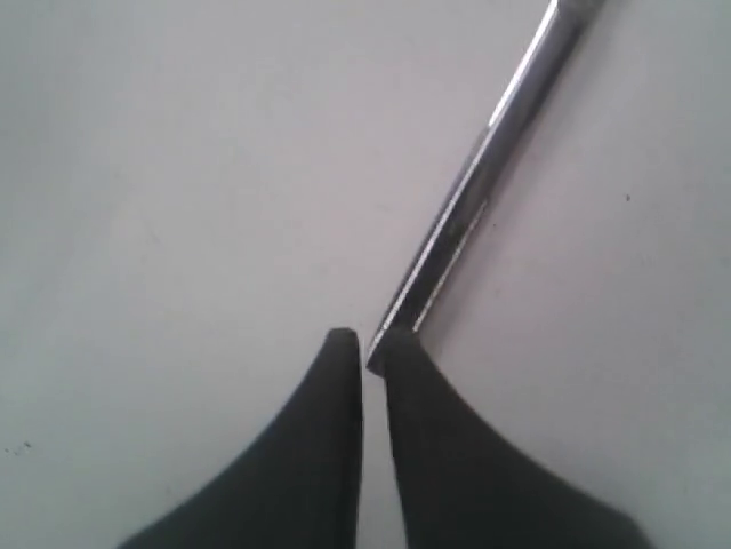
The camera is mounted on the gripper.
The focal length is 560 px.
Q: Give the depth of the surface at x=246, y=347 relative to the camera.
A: 17.3 cm.
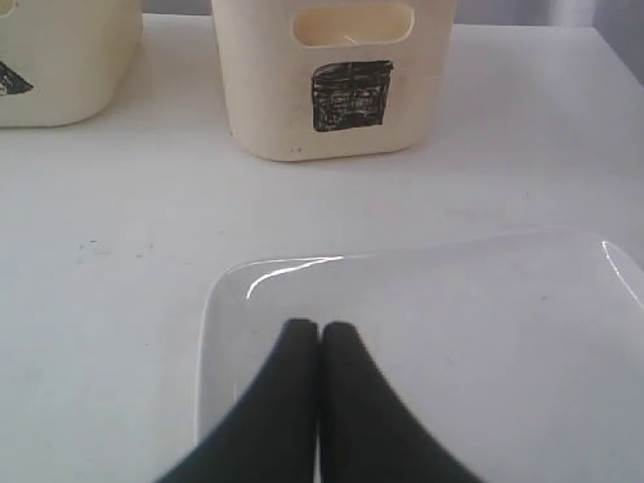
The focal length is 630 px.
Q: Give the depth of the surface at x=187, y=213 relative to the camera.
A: 43.2 cm.
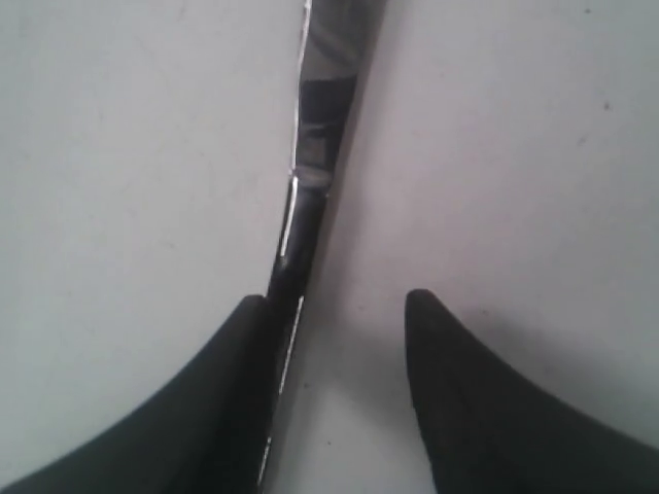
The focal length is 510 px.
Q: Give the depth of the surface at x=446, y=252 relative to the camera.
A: 12.9 cm.
